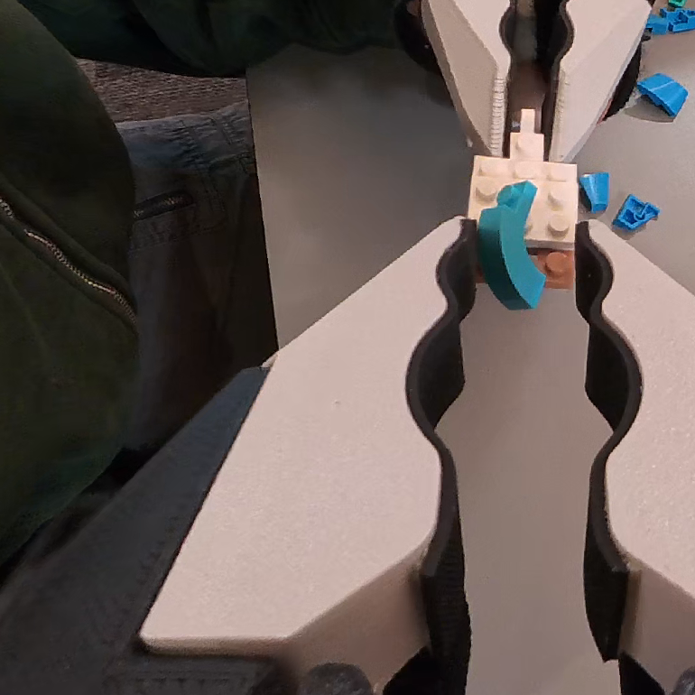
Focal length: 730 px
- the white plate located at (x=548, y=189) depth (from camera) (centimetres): 15.5
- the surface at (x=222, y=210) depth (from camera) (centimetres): 49.2
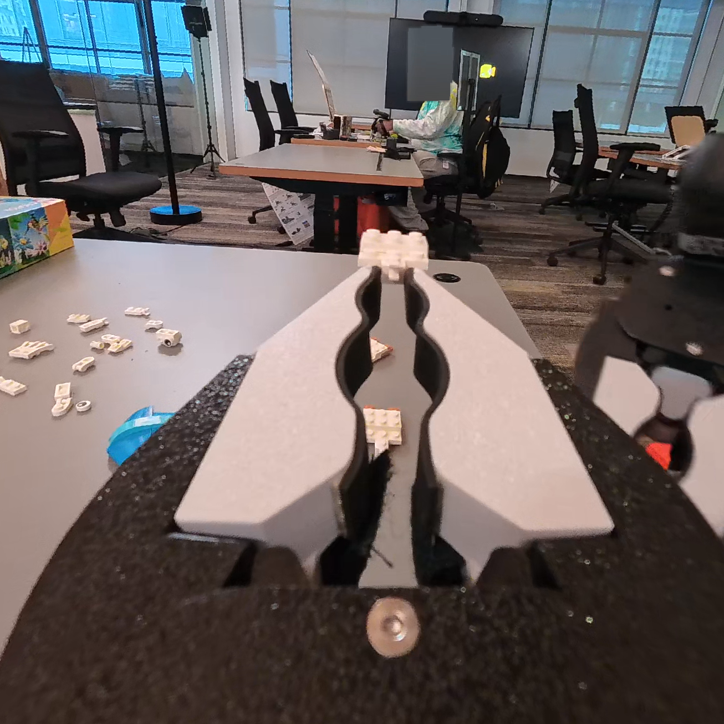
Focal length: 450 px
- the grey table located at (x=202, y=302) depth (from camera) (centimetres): 46.0
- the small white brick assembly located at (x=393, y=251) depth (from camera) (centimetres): 15.0
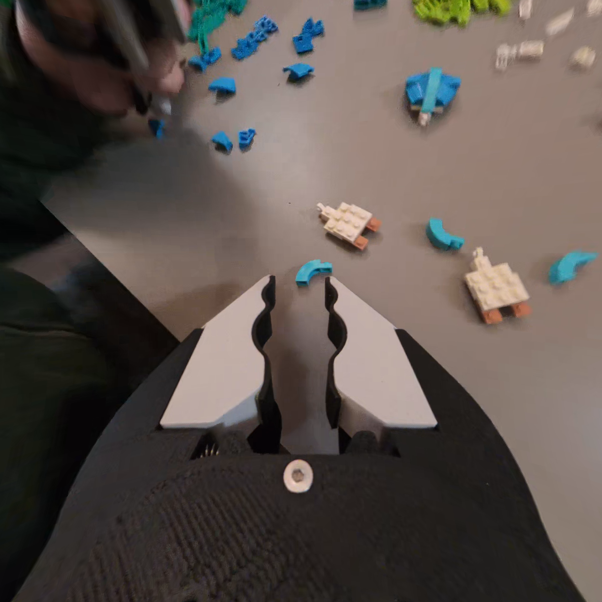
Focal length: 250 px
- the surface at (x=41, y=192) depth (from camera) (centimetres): 23.2
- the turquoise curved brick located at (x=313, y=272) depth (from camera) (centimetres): 17.4
